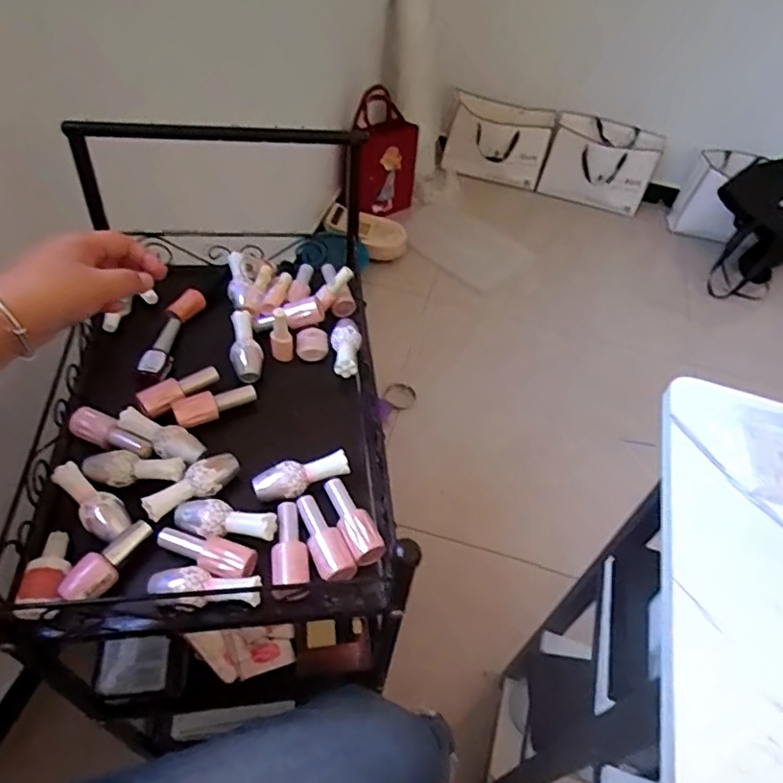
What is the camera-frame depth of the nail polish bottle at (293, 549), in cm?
51.9
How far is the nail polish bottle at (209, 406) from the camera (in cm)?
62.2
